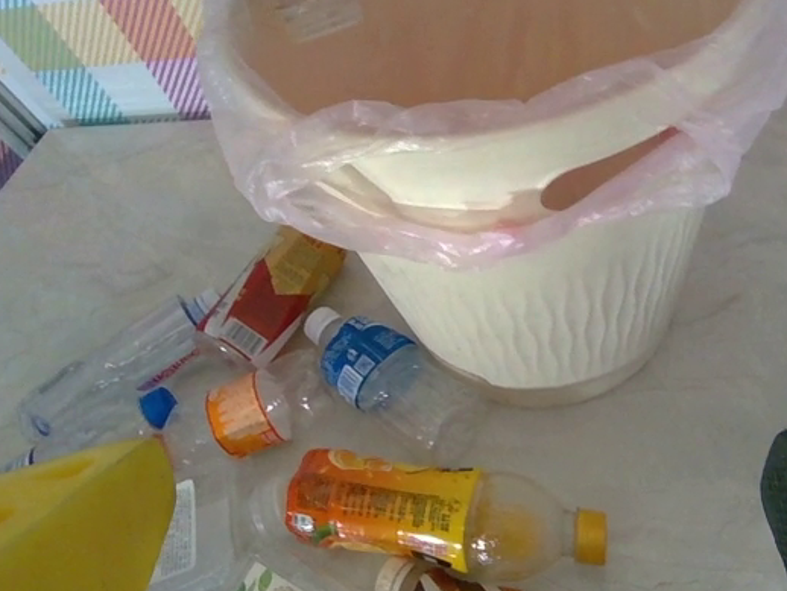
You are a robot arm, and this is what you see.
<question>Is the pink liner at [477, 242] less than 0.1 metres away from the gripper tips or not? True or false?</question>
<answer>False</answer>
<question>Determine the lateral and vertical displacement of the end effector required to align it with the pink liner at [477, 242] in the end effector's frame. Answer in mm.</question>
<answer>Right 6 millimetres, then down 34 millimetres</answer>
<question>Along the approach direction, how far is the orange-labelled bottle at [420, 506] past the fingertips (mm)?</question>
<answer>Approx. 190 millimetres</answer>
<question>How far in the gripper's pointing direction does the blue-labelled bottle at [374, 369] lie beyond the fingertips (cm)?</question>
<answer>Approx. 27.9 centimetres</answer>
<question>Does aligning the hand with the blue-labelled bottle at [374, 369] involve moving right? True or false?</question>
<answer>False</answer>
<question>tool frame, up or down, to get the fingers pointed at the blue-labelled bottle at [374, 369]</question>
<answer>Down</answer>
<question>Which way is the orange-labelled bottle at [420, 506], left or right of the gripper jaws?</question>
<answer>Left</answer>
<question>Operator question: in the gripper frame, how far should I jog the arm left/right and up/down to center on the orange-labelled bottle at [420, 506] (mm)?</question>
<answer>Left 26 millimetres, then down 237 millimetres</answer>
